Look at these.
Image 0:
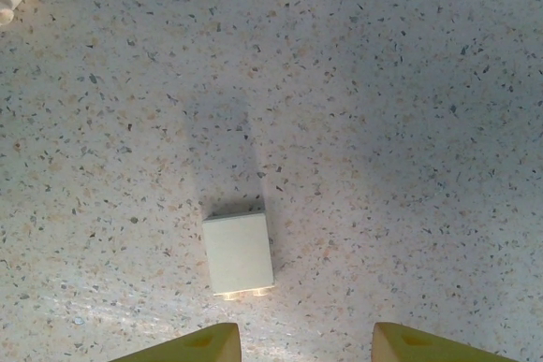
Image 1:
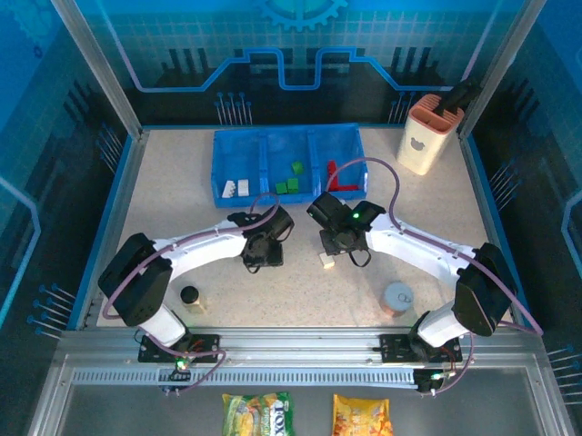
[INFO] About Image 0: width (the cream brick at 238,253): 1.2 inches
